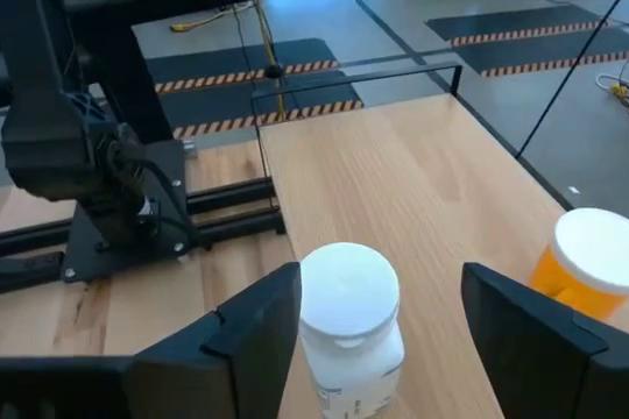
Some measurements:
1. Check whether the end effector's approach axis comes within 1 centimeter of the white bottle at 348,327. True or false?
False.
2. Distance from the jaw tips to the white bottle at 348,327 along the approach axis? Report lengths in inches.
0.3 inches forward.
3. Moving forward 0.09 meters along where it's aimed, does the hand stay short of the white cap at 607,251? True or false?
False.
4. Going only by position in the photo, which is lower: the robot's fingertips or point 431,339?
In the photo, point 431,339 appears lower than the robot's fingertips.
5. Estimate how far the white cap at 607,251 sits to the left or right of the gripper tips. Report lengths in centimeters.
For the white cap at 607,251: 10.3 centimeters to the right.
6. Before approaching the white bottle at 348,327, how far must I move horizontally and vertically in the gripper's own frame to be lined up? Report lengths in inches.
Aligning the claw with the white bottle at 348,327 in gripper coordinates takes 0.4 inches to the left and 1.0 inches down.
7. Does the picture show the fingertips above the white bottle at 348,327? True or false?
True.
